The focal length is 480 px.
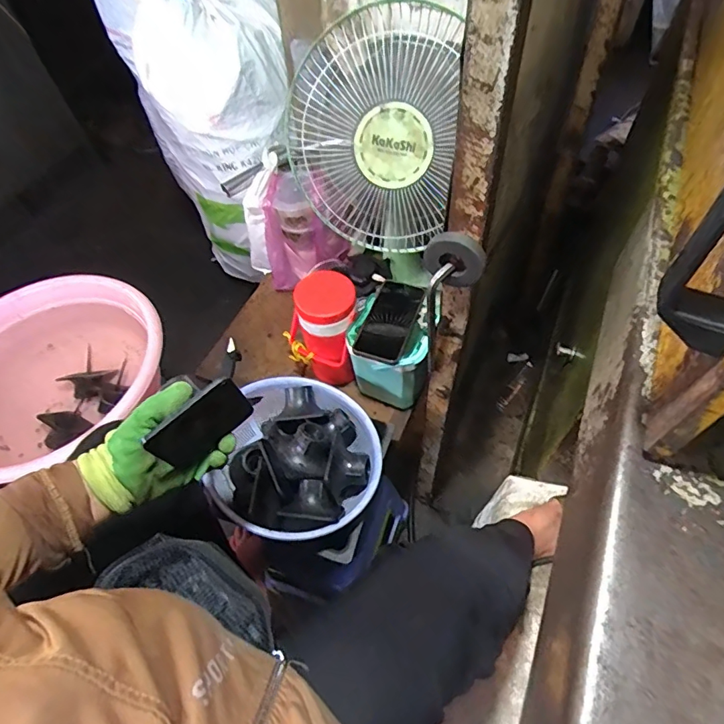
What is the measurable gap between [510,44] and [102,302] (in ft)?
3.125

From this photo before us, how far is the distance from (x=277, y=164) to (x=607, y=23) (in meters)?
0.635

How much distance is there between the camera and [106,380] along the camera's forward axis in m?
0.952

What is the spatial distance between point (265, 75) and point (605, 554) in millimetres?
1140

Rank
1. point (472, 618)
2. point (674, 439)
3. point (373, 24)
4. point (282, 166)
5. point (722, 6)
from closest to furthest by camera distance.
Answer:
point (674, 439)
point (472, 618)
point (373, 24)
point (722, 6)
point (282, 166)

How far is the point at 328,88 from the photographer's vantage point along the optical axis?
0.705 metres

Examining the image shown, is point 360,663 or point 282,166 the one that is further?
point 282,166

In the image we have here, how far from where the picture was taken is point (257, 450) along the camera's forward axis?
732mm

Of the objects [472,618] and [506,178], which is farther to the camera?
[506,178]

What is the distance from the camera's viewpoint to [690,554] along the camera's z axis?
0.369 m

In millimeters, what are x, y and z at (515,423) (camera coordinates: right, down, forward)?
(441, 176, 1390)

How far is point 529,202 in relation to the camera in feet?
3.648

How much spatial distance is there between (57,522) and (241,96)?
968 millimetres

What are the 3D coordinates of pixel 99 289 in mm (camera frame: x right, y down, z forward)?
(-553, -153, 1021)

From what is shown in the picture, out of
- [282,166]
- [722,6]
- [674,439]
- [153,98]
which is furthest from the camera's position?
[153,98]

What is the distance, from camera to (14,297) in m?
1.020

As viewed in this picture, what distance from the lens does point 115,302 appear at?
40.20 inches

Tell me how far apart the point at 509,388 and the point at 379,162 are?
2.801 ft

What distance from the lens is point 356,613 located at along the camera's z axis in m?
0.451

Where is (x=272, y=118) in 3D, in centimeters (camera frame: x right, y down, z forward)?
(-21.3, -57.9, 115.1)

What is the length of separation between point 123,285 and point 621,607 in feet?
3.282

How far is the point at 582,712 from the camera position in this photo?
32.2 cm

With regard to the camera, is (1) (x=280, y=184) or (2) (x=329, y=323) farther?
(1) (x=280, y=184)
